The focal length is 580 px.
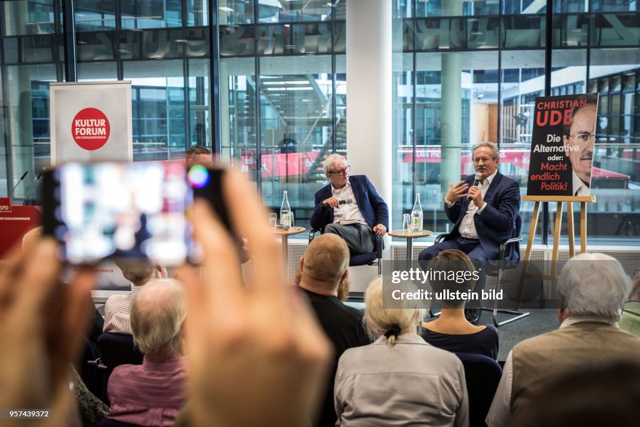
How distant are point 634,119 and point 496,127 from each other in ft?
6.23

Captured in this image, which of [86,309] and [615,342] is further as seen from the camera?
[615,342]

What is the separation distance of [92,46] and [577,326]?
35.0ft

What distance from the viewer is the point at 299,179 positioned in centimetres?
1002

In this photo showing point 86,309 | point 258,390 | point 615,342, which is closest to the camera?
point 258,390

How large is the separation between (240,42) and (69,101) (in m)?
5.12

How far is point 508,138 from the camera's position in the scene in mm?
8727

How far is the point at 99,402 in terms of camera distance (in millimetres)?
2061

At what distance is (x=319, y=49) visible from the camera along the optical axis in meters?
9.76

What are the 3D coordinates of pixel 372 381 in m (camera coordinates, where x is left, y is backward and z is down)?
(-0.16, -1.80, 0.52)

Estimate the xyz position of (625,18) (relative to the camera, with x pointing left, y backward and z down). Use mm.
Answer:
(-4657, -8789, -2968)

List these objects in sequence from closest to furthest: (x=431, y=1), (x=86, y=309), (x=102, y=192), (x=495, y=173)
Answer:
(x=86, y=309), (x=102, y=192), (x=495, y=173), (x=431, y=1)

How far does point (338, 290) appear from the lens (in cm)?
298

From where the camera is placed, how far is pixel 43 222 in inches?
14.3

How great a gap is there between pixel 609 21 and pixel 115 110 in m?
7.53

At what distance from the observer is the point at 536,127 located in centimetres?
490

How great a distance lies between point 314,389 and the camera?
24 centimetres

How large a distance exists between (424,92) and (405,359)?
7851 mm

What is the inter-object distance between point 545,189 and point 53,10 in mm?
8536

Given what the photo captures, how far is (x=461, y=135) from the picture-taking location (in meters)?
9.09

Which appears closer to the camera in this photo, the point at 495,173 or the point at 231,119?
the point at 495,173

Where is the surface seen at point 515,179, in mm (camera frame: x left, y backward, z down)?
(-3017, -8891, -529)

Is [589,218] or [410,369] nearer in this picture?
[410,369]
